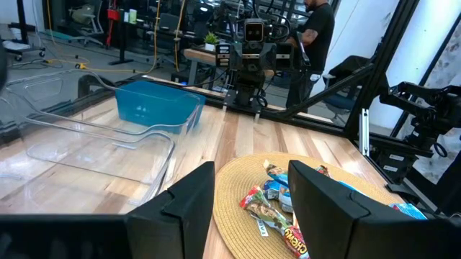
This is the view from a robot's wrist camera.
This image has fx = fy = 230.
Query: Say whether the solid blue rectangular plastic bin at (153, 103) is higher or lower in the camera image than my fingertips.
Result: higher
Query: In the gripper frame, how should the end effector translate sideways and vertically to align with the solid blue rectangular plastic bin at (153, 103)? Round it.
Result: left by 0.18 meters and down by 0.06 meters
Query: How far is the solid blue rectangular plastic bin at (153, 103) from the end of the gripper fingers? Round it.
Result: 0.43 meters
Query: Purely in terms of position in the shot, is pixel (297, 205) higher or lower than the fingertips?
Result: lower
